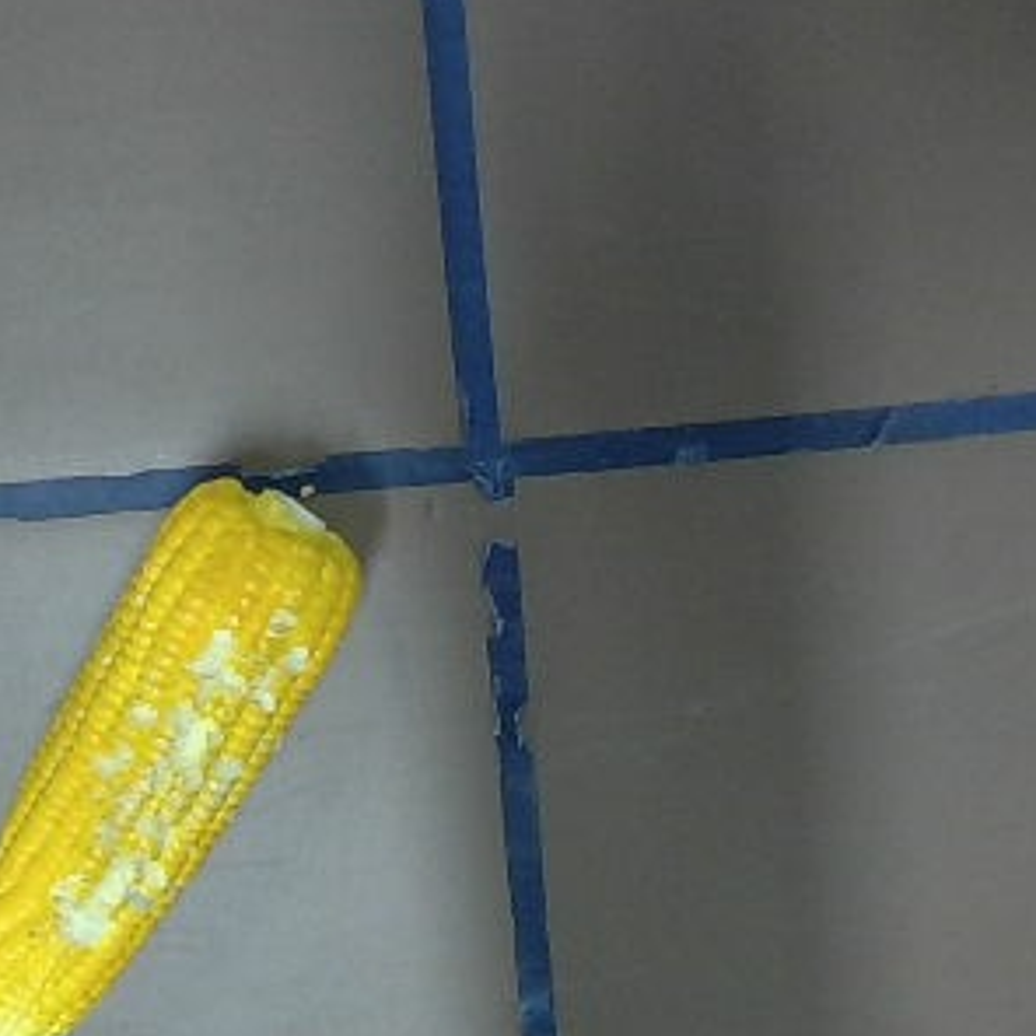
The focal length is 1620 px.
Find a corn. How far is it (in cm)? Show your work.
Location: (225, 628)
Edge pixels: (38, 751), (209, 848)
Apparent size = sqrt((209 - 38)^2 + (848 - 751)^2) = 197 px
Physical size: about 4.8 cm
Distance = focal length * physical size / apparent size = 1620 * 4.8 / 197 = 39.5 cm
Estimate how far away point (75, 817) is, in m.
0.39
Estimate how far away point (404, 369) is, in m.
0.41
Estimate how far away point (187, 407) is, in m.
0.41
